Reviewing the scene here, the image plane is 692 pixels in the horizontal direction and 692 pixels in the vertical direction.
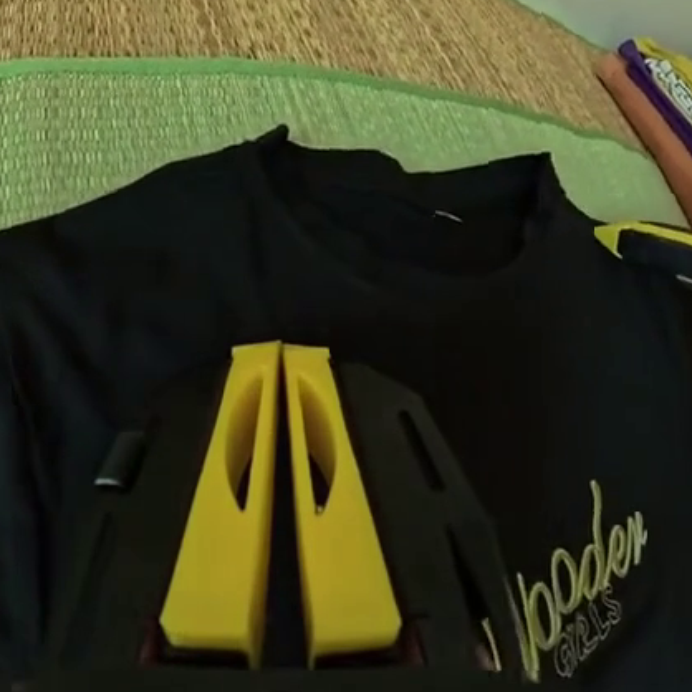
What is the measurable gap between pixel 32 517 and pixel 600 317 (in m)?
0.551

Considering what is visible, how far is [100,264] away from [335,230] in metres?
0.162

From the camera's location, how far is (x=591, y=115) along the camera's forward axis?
754mm

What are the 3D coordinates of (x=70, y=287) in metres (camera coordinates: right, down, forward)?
(-0.153, -0.035, 0.229)

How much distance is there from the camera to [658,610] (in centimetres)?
39.5

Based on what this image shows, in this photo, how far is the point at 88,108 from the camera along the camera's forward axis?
0.919ft

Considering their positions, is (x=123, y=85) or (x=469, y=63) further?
(x=469, y=63)

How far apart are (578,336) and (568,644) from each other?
0.293 meters

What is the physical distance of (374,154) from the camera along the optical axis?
38.9cm

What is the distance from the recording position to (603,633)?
0.350 metres

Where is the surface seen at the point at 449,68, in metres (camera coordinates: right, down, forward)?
(0.141, -0.352, 0.536)

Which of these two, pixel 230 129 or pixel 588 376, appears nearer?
pixel 230 129

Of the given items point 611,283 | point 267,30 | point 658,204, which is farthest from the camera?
point 658,204

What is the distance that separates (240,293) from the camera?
27.7cm

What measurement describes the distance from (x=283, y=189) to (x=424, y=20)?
0.449 metres

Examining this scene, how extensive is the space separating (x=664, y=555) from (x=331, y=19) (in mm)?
700

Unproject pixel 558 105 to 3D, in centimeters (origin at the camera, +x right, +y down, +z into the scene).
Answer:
(36.1, -39.6, 68.2)

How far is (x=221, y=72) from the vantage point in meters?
0.350

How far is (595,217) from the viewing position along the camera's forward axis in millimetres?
592

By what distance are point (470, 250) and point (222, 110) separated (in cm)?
23.9

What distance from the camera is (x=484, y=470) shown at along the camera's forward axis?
0.336 m

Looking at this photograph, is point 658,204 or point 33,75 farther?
point 658,204

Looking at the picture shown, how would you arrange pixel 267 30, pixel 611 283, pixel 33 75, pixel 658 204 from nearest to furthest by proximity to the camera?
pixel 33 75
pixel 267 30
pixel 611 283
pixel 658 204
